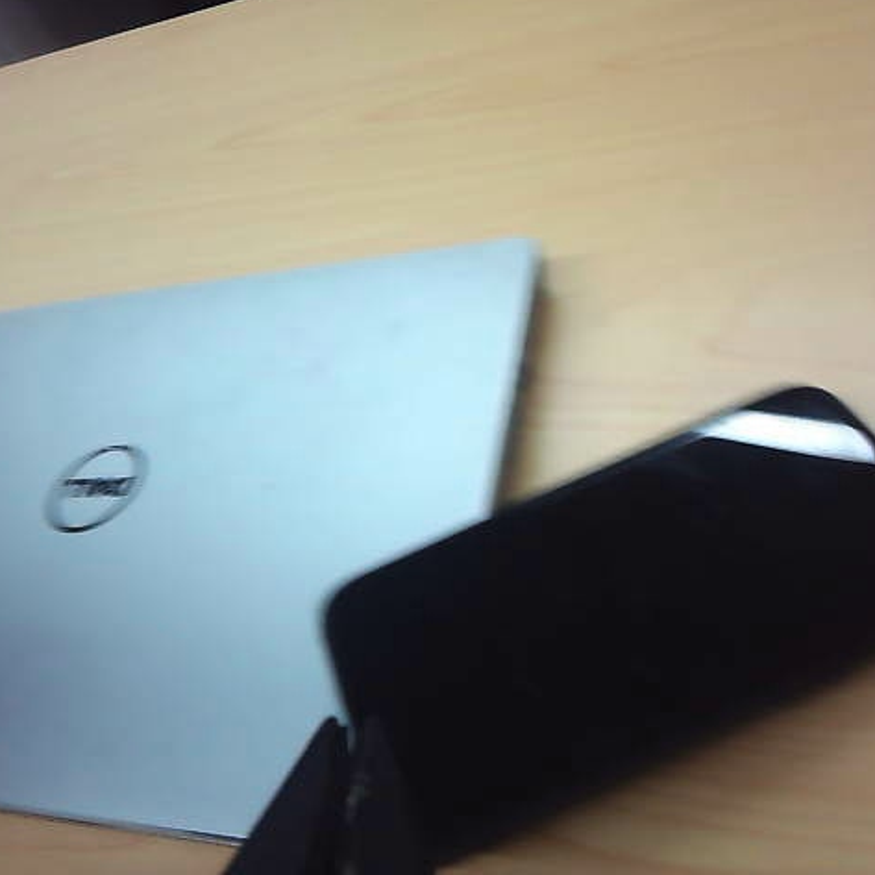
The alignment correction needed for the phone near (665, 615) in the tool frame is 6.6 cm right and 7.3 cm down.
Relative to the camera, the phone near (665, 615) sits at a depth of 21.7 cm.
